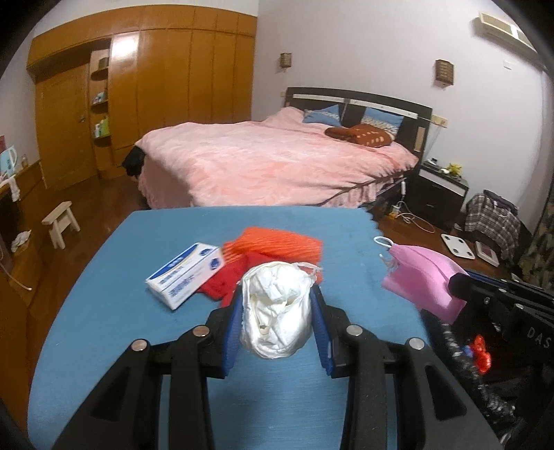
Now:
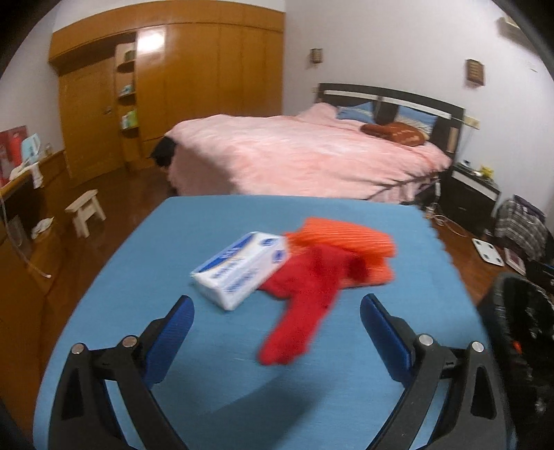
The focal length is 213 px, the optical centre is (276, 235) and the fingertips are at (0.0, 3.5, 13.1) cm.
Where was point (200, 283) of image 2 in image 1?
[152, 288]
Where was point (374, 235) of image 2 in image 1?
[301, 242]
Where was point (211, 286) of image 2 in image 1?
[159, 290]
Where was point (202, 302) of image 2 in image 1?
[155, 303]
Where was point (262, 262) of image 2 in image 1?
[200, 269]
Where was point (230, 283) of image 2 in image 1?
[173, 288]
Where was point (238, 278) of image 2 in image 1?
[180, 283]
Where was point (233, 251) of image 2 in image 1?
[179, 260]
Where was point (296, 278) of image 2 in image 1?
[226, 282]
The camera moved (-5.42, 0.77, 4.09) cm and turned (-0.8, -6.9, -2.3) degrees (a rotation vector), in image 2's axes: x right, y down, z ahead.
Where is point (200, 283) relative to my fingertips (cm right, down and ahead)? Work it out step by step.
Same point in image 1: (152, 288)
Lens distortion: too large to triangulate
Depth ~ 20.8 cm
Right of the camera ~ -7.9 cm
Down from the camera ~ 5.0 cm
From the fingertips = (right, down, depth) - fingertips = (-7.9, 5.0, 20.8) - (0.0, 3.5, 13.1) = (-7.9, 1.5, 7.7) cm
If I closed now, would that point be between the fingertips? no
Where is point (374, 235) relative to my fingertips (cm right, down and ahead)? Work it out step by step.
Same point in image 1: (301, 242)
Lens distortion: too large to triangulate
Depth ~ 26.7 cm
Right of the camera ~ 13.2 cm
Down from the camera ~ 0.0 cm
From the fingertips = (right, down, depth) - fingertips = (13.2, 0.0, 26.7) - (0.0, 3.5, 13.1) = (13.2, -3.5, 13.6) cm
If I closed now, would that point be between the fingertips? no
